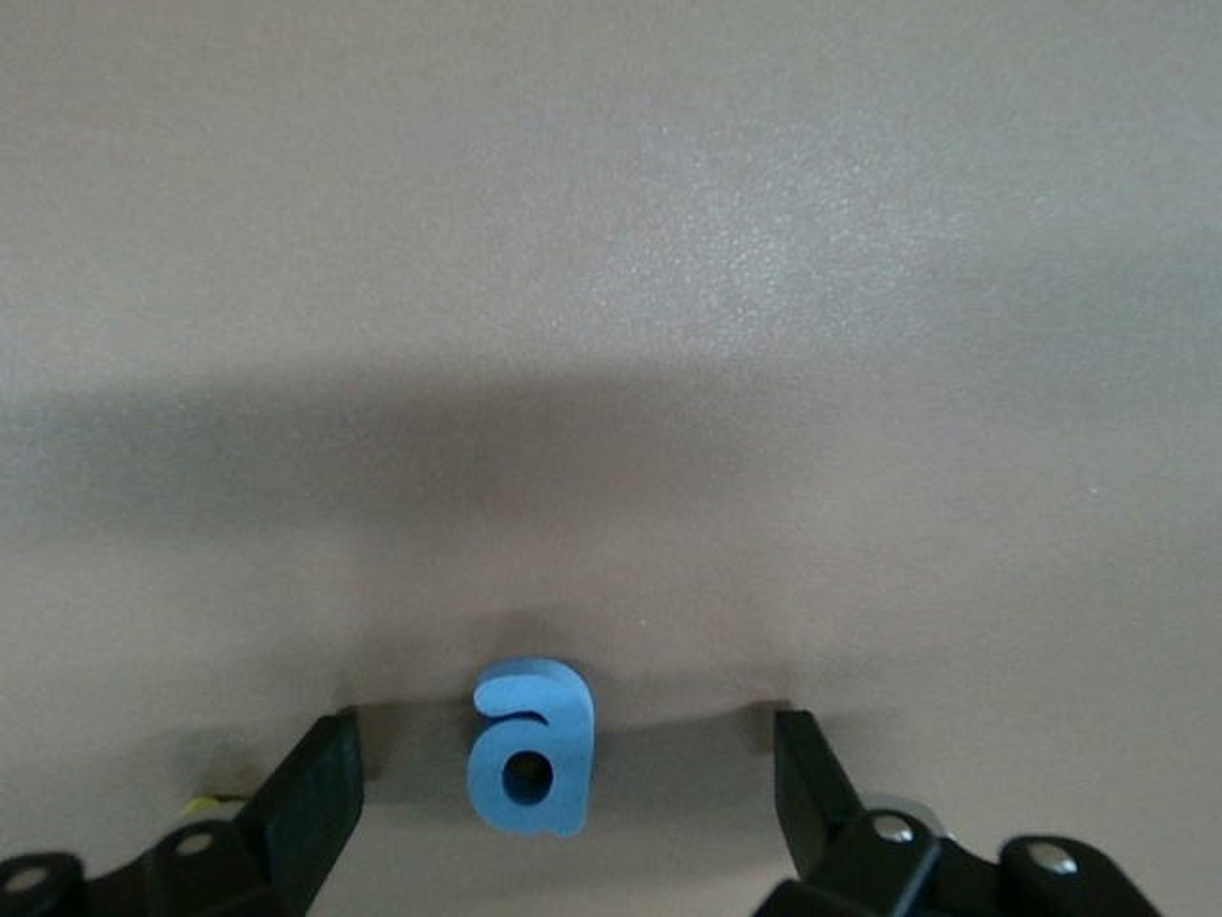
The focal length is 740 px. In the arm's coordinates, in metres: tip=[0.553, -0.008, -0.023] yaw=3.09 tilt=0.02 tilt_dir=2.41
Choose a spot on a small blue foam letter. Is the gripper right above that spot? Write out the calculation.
Small blue foam letter: pixel (531, 759)
Where the gripper would land: (566, 730)
Gap right in the image ≈ -0.006 m
Gap up in the image ≈ 0.003 m
Image right, in the arm's axes = (cos(yaw), sin(yaw)) = (cos(3.09), sin(3.09)) = (-0.999, 0.052)
Image up, in the arm's axes = (-sin(yaw), cos(yaw)) = (-0.052, -0.999)
Move = gap right · image right + gap up · image up = -0.006 · (-0.999, 0.052) + 0.003 · (-0.052, -0.999) = (0.006, -0.003) m
Goal = tip + move = (0.553, -0.008) + (0.006, -0.003) = (0.559, -0.011) m
Distance to move = √(0.006² + (-0.003)²) = 0.007 m
Lined up (within 0.02 m)? 0.007 < 0.02, so yes
